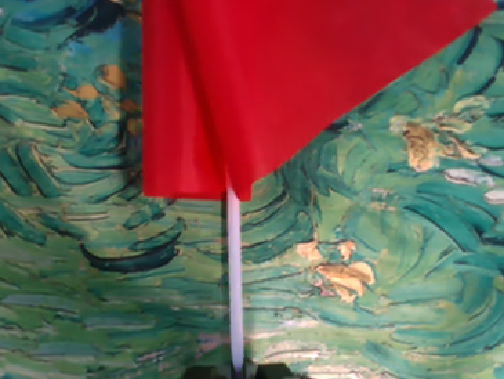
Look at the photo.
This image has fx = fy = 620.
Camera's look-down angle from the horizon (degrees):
86
